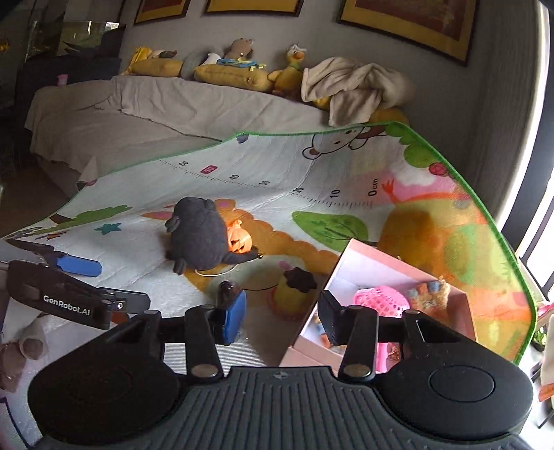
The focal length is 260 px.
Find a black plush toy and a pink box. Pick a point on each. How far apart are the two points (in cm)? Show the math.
Black plush toy: at (197, 227), depth ≈ 27.6 cm
Pink box: at (362, 268), depth ≈ 34.4 cm
Difference across the image ≈ 21.3 cm
Depth difference = 34.4 - 27.6 = 6.8 cm
Distance = √(difference across the image² + depth difference²) = √(21.3² + 6.8²) = 22.4 cm
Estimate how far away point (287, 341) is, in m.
0.255
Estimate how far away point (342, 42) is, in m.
1.006
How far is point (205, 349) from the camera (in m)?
0.065
